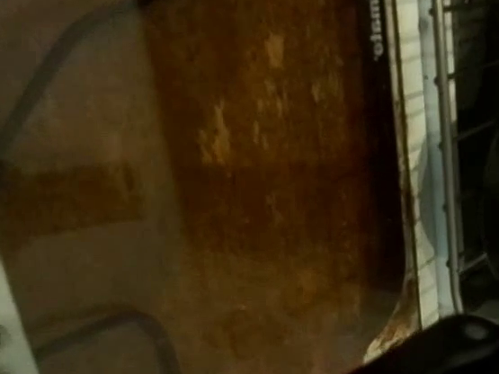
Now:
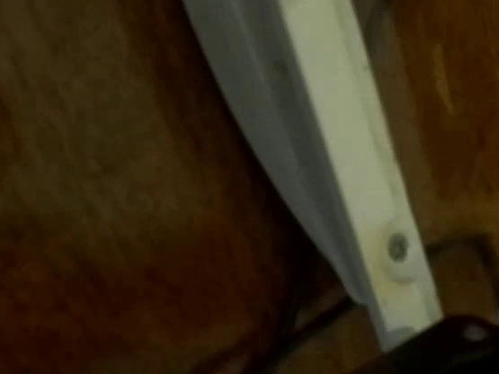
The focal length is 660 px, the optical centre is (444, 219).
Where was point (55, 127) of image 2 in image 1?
out of view
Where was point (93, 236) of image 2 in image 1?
out of view
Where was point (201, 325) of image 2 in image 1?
out of view
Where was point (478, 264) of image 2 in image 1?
[147, 346]
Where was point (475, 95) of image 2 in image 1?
[158, 182]
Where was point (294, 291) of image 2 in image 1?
out of view
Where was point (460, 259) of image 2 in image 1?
[124, 341]
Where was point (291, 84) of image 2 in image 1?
out of view
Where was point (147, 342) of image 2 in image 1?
out of view
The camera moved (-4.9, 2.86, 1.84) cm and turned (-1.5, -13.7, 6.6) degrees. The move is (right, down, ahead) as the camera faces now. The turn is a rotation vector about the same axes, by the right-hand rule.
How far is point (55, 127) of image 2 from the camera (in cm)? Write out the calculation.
In image 1: out of view, so can't triangulate
Estimated depth ≈ 12.9 cm
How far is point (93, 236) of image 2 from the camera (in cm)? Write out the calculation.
In image 1: out of view, so can't triangulate
Estimated depth ≈ 13.5 cm
